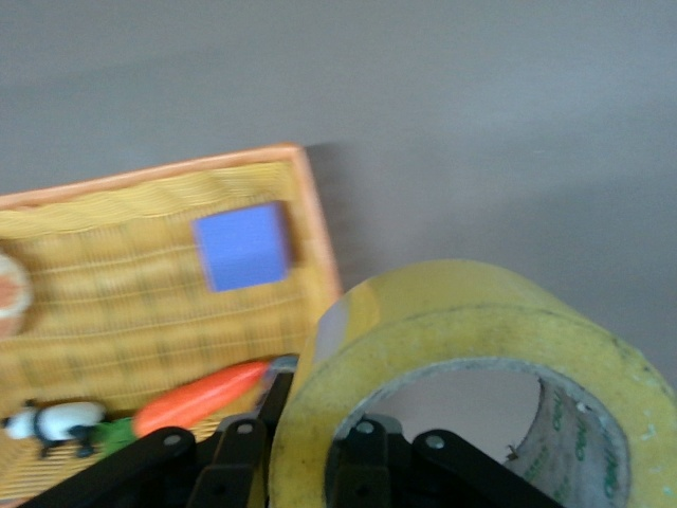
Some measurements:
With the gripper opened to 7.7 cm, will the carrot fit between the fingers? -> Yep.
how long the carrot in real life -> 14.6 cm.
Does the tape or the carrot sit farther from the camera? -> The carrot.
